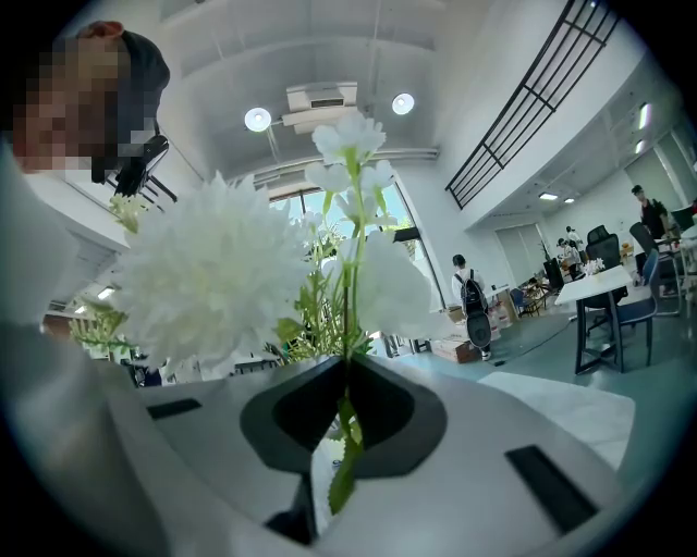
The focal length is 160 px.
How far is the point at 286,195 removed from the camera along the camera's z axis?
4.016 meters

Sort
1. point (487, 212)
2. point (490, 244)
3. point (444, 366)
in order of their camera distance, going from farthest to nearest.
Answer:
point (490, 244) → point (487, 212) → point (444, 366)

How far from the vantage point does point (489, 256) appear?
11.562ft

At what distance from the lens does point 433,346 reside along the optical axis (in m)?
2.780

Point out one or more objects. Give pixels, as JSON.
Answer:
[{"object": "green stem", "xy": [345, 424]}]

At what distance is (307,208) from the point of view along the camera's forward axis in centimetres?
390.8

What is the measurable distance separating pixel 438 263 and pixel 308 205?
344.0cm

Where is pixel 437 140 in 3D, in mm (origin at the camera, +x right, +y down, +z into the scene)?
(2517, -3816, 3570)

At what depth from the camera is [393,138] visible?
4.146 m

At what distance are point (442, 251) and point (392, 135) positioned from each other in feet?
12.909

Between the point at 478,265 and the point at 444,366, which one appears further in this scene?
the point at 478,265

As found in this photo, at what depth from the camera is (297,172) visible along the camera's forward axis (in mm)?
3711

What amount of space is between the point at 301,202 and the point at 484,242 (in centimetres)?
495.7

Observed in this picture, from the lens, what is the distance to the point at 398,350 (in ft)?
11.160

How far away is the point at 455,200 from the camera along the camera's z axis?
383.7 centimetres

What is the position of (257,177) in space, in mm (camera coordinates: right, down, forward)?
(-2265, -2386, 3400)

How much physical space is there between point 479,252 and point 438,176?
2489 millimetres

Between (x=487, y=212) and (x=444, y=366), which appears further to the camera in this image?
(x=487, y=212)
